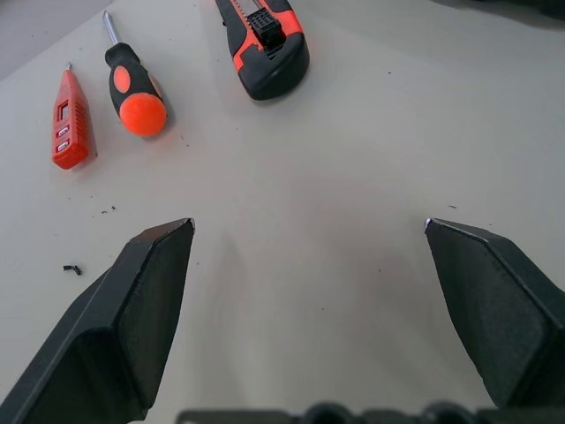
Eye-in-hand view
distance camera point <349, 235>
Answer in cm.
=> 11.7 cm.
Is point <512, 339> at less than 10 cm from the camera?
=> Yep.
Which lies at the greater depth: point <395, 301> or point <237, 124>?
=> Point <237, 124>.
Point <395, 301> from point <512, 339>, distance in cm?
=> 3.6 cm.
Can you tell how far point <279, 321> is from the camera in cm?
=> 11.1 cm.
